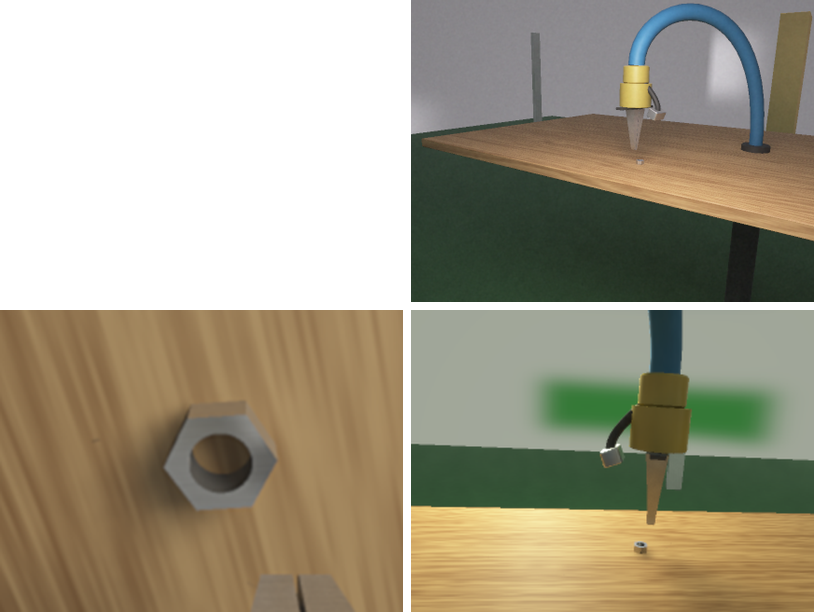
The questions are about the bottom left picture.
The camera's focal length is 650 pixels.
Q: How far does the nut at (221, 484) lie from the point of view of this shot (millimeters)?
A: 134
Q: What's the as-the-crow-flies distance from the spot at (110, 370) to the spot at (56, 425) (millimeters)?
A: 16
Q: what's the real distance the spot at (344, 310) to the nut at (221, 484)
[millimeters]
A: 42
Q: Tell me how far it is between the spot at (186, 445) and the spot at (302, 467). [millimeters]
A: 27
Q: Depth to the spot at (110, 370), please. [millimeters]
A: 133
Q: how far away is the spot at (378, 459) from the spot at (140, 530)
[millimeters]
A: 54
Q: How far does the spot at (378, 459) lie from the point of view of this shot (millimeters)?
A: 136
